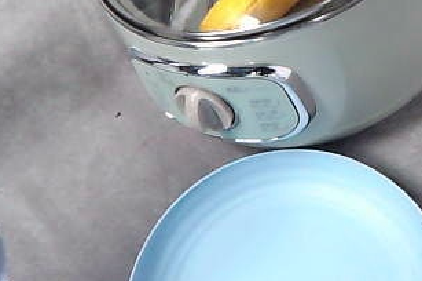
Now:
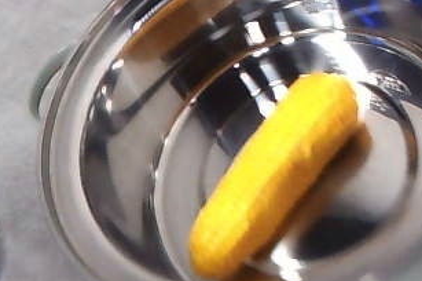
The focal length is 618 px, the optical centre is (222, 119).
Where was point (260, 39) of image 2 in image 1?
out of view
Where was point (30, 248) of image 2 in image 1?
[64, 67]
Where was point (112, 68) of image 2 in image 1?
out of view
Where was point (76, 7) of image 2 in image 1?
out of view
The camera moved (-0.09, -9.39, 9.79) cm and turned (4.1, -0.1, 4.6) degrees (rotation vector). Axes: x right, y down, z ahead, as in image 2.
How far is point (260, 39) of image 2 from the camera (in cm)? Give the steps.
Same point in image 1: out of view, so can't triangulate
Depth ≈ 40.1 cm
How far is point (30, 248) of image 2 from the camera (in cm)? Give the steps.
Same point in image 1: (64, 67)
Lens distortion: small
Without the rotation = (64, 67) rotated by (-4.1, 0.1, -4.6) degrees = (64, 124)
Parallax in y = 124 - 248 = -124 px
Pixels from centre = 124 - 119 = 5 px
Depth = (focal length · move down - pixels from centre · move ahead) / parallax = (618 · (-9.39) - 5 · 9.79) / (-124) = (-5803.02 - 48.95) / (-124) = -5851.97 / (-124) = 47.2 cm
